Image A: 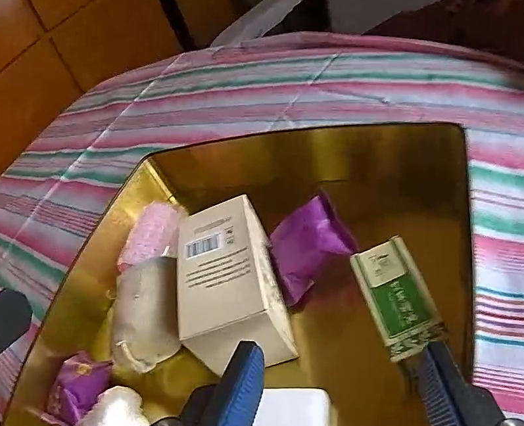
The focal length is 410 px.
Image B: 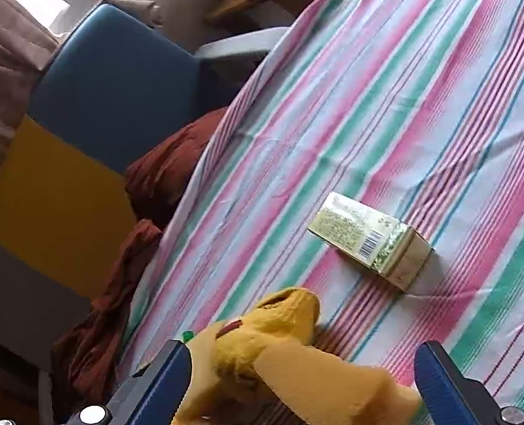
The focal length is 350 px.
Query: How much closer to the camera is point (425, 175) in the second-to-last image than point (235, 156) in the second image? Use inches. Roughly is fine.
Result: 5
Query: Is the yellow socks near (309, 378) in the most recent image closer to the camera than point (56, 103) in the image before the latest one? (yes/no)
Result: yes
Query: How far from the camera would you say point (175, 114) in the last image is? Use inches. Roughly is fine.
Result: 35
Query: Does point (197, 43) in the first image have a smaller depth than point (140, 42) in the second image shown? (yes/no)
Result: no
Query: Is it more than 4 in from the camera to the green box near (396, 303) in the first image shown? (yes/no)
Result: yes
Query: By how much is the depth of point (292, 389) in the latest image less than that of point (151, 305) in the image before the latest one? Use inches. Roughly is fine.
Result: 4
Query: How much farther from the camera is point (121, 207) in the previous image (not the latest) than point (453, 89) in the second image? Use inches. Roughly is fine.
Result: 4
